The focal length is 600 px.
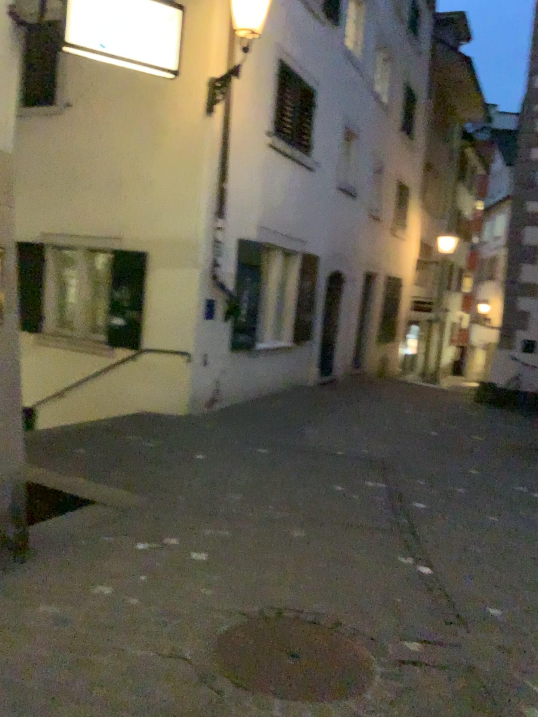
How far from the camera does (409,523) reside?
4.70 metres

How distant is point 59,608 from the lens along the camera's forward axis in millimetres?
2805

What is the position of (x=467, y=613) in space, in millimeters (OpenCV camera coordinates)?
(1091, 1434, 3266)

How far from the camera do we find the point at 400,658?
2730 millimetres

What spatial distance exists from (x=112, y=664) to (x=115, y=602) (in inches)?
22.6

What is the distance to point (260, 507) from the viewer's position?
4785 millimetres

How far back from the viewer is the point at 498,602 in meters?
3.42

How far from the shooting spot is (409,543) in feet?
14.1

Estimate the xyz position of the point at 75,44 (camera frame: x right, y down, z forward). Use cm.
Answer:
(-115, -182, 357)

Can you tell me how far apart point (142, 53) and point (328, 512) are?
357cm

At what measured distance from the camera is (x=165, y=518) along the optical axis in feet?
14.3

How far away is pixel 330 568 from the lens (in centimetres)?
371

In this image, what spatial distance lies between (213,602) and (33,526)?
1.63 metres

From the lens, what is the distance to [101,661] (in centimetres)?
238

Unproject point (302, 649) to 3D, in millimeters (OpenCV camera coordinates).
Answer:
(156, 1342, 2686)
